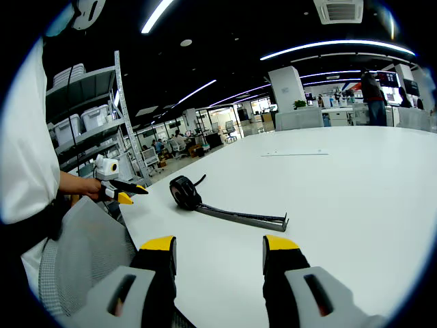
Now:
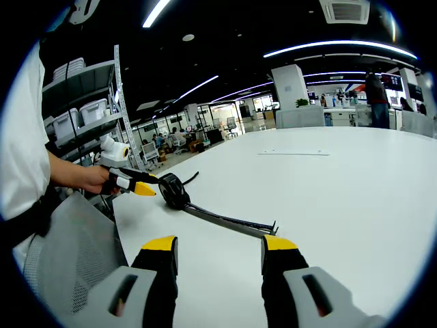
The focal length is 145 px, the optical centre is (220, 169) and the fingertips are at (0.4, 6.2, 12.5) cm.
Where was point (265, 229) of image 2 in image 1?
[278, 221]
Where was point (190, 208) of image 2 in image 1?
[203, 208]
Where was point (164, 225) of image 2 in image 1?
[177, 225]
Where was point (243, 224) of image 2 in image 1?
[257, 218]
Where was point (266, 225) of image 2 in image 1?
[279, 217]
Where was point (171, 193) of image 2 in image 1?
[184, 194]
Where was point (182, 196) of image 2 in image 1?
[194, 197]
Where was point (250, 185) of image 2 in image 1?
[257, 184]
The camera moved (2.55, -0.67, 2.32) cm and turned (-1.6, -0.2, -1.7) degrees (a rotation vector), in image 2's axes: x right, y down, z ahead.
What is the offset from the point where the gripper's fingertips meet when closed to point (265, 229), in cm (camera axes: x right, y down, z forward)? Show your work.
Match in image 1: (278, 221)
Lens distortion: too large to triangulate
Depth: about 19.7 cm
Right of the camera: about 6.8 cm
Down from the camera: about 8.9 cm
Offset = (right, down, depth) - fingertips = (6.8, 8.9, 19.7) - (0.4, 6.2, 12.5) = (6.4, 2.7, 7.2) cm
Between the fingers? no
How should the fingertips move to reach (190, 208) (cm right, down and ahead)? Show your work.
Match in image 1: (203, 208)
Lens distortion: small
Corrected for the turn = (203, 208) rotated by (1.6, 0.2, 1.7) degrees = (203, 203)
Disparity in x = 203 - 190 = 13 px
Pixels from centre = 203 - 220 = -17 px
Depth = (focal length * move right - pixels from centre * move ahead) / disparity = (145 * 2.55 - (-17) * 2.32) / 13 = (369.75 - (-39.44)) / 13 = 409.19 / 13 = 31.5 cm
Right of the camera: about -6.9 cm
Down from the camera: about 8.9 cm
Offset = (right, down, depth) - fingertips = (-6.9, 8.9, 31.5) - (0.4, 6.2, 12.5) = (-7.3, 2.7, 19.0) cm
Between the fingers? no
